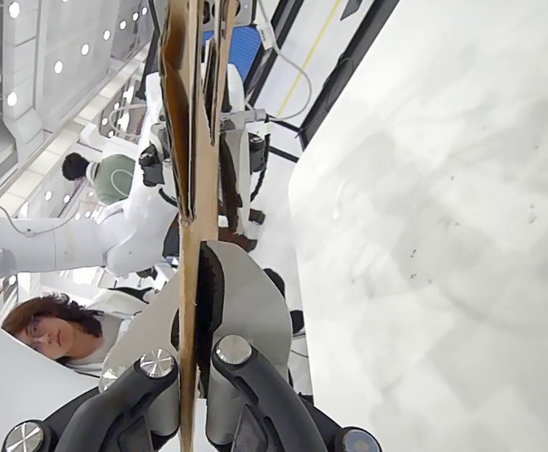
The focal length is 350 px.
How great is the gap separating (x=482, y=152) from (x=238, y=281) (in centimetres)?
26.0

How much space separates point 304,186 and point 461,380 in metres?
0.415

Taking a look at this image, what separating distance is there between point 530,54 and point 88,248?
0.575m

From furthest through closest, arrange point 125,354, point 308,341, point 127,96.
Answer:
point 127,96 > point 308,341 > point 125,354

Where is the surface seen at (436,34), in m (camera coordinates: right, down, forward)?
(0.168, -0.201, 0.406)

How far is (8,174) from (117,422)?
18.052ft

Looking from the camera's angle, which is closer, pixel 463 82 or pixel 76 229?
pixel 463 82

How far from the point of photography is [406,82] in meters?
0.427

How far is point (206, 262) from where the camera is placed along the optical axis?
0.108 meters

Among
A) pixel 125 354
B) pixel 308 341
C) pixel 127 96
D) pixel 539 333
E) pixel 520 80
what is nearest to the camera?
pixel 125 354

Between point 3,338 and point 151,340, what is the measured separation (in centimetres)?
38.5

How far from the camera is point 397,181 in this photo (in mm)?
376

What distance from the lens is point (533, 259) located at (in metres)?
0.223

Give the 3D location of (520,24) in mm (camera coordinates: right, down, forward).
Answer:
(189, -155, 300)

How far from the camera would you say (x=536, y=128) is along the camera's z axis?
0.838 feet

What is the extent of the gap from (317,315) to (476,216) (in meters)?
0.206

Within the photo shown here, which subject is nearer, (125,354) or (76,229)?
(125,354)

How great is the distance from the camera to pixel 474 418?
212 millimetres

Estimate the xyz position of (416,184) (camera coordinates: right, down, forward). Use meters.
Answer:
(0.127, -0.037, 0.347)

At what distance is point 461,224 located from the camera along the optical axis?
0.282 m

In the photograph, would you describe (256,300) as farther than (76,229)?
No

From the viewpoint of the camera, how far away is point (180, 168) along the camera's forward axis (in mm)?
84

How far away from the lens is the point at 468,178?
0.293 metres
